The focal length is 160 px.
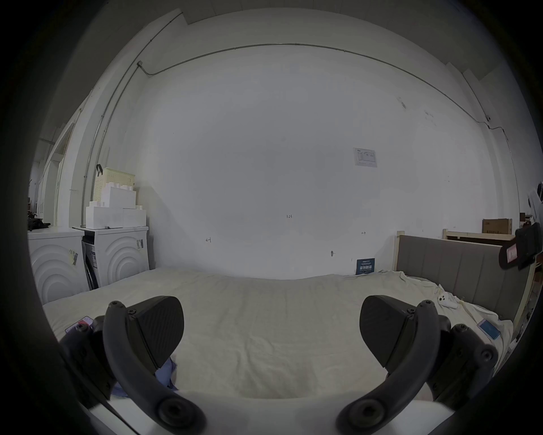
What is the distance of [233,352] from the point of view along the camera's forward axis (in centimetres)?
38.4

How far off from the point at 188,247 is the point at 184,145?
36.68 inches

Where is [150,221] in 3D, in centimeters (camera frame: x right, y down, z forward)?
(-118.6, 3.8, 127.7)

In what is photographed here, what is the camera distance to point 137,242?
3.351 ft

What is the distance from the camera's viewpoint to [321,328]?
515mm

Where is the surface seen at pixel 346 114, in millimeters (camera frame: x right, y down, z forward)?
(690, -960, 1180)

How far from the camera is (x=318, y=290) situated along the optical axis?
2.896ft

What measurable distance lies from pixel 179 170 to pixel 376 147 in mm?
1802

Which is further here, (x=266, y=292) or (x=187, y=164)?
(x=187, y=164)

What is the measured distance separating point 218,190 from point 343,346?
1.261m

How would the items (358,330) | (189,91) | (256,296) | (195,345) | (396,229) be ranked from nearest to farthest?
(195,345), (358,330), (256,296), (396,229), (189,91)

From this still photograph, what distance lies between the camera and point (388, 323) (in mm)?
53

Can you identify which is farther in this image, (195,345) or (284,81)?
(284,81)

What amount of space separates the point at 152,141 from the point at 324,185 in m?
1.800

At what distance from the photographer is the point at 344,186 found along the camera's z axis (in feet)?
3.874

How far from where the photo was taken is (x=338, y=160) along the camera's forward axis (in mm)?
1185

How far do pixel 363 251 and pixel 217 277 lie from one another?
1162mm

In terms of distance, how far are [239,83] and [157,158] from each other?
113.2 cm

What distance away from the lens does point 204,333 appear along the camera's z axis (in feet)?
1.490

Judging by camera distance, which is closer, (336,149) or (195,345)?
(195,345)

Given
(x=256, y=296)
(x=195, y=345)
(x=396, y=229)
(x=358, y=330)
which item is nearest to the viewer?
(x=195, y=345)

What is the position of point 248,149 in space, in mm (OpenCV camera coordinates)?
(-194, -557, 1219)

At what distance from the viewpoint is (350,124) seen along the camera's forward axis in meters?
1.179
